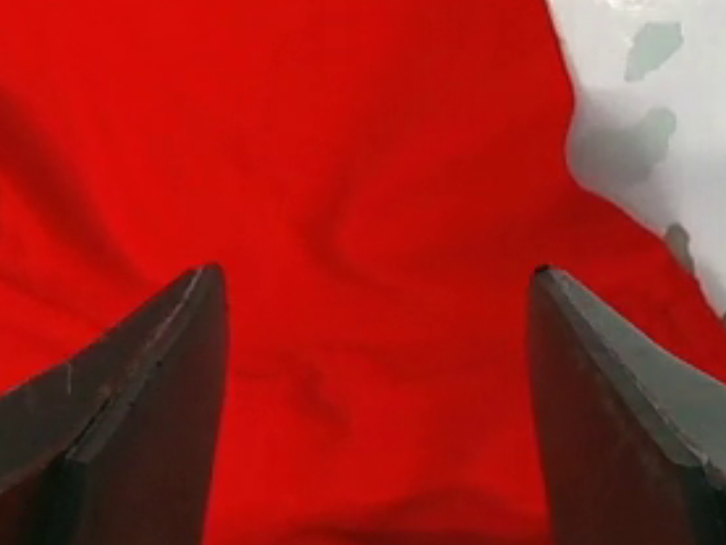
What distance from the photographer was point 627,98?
0.727 feet

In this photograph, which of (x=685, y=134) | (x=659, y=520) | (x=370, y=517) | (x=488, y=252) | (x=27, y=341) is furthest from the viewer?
(x=27, y=341)

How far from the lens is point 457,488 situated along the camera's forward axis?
0.839ft

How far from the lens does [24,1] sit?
269mm

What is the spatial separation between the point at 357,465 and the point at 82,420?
177mm

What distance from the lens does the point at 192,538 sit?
128 mm

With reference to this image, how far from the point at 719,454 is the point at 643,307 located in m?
0.149

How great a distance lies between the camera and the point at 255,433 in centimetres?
27.3

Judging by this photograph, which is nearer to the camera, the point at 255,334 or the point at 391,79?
the point at 391,79

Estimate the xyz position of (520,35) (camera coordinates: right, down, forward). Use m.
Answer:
(0.035, -0.053, 0.226)

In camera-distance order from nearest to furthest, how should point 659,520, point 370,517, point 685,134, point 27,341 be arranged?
point 659,520, point 685,134, point 370,517, point 27,341

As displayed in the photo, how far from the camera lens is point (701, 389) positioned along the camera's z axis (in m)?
0.100

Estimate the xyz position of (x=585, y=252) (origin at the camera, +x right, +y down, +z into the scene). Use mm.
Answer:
(50, -5, 232)

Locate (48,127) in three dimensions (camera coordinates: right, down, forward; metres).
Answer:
(-0.084, -0.039, 0.275)

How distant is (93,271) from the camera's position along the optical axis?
282 millimetres

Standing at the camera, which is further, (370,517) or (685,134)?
(370,517)

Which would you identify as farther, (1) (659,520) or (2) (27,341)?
(2) (27,341)

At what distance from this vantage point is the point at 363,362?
0.258 m

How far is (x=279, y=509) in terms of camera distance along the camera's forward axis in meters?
0.275

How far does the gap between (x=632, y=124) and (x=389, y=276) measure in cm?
6.8

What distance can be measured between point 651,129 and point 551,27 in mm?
31

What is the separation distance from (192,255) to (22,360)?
6.9cm

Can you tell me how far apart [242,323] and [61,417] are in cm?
17.6
